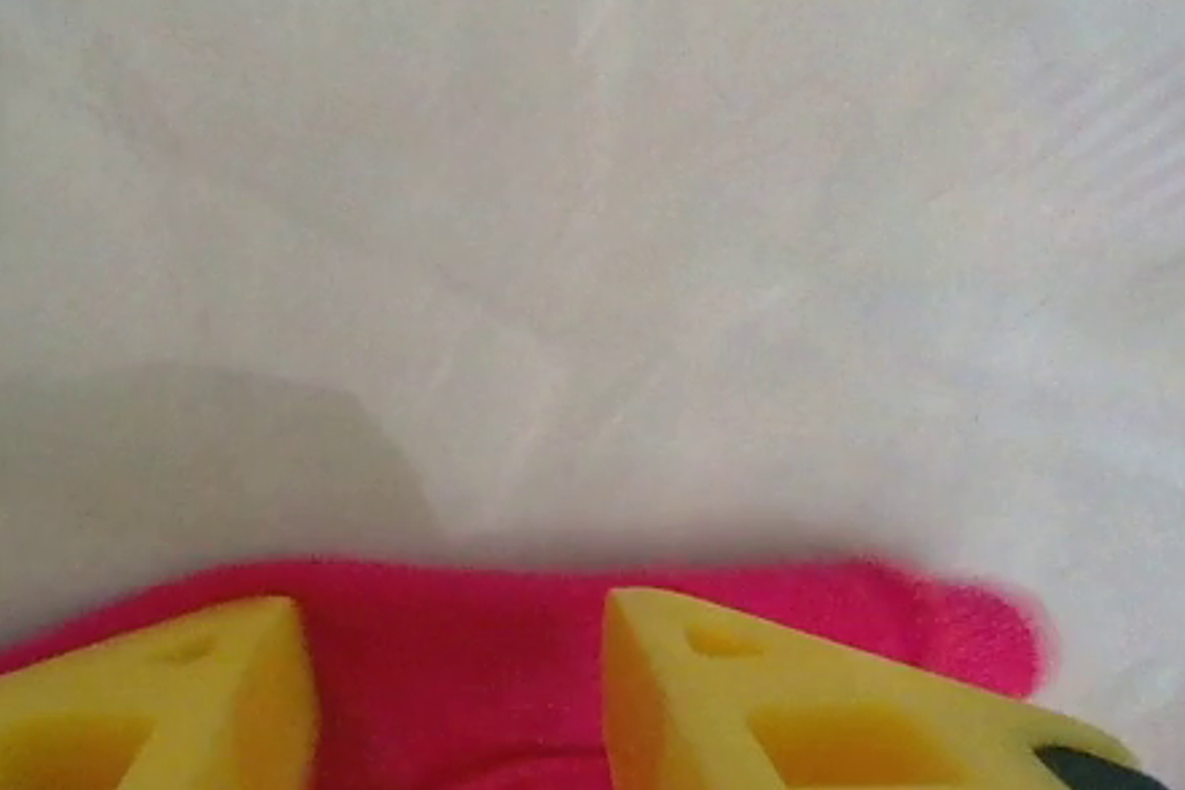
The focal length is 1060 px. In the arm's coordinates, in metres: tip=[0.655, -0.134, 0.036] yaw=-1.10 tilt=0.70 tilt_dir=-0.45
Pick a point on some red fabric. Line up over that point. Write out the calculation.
Red fabric: at (460, 764)
Where the gripper would land: (440, 642)
Offset right in the picture ≈ 0.003 m
Offset up in the picture ≈ -0.013 m
Picture right, in the arm's axes = (cos(yaw), sin(yaw)) = (cos(-1.10), sin(-1.10)) = (0.454, -0.891)
Picture up, in the arm's axes = (-sin(yaw), cos(yaw)) = (0.891, 0.454)
Move = offset right · picture right + offset up · picture up = 0.003 · (0.454, -0.891) + (-0.013) · (0.891, 0.454) = (-0.010, -0.009) m
New position = tip + move = (0.655, -0.134) + (-0.010, -0.009) = (0.645, -0.143) m
Distance to move = √((-0.010)² + (-0.009)²) = 0.013 m
Already lined up (within 0.02 m)? 0.013 < 0.02, so yes
